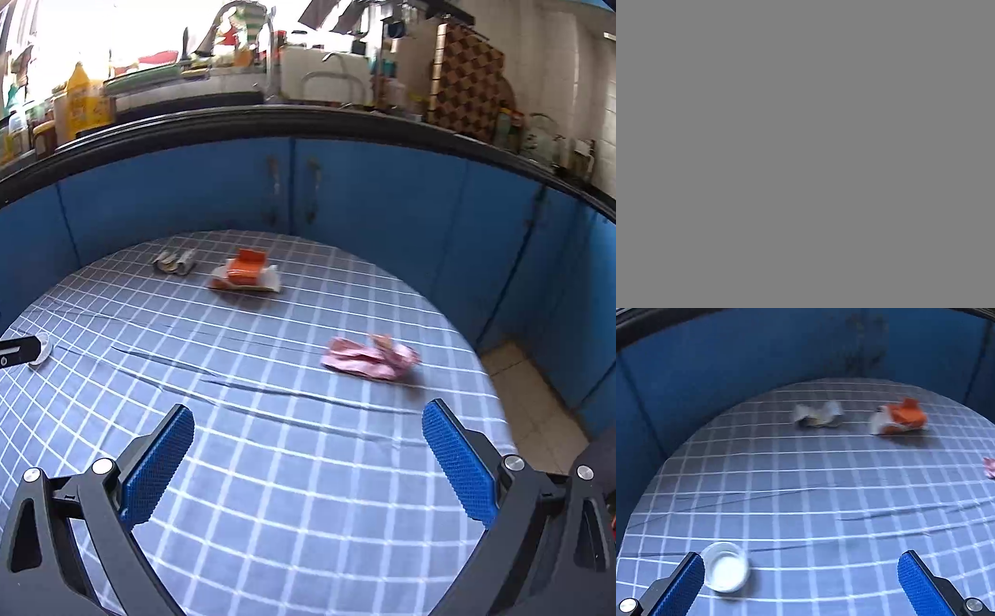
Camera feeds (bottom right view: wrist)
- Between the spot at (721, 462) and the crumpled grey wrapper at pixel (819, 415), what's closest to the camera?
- the spot at (721, 462)
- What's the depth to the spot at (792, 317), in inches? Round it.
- around 12 in
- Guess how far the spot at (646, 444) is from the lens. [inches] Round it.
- around 11 in
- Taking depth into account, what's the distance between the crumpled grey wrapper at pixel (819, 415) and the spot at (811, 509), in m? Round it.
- around 0.13 m
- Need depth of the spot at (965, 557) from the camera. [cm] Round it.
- around 18 cm
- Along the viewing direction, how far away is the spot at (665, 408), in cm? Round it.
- around 27 cm
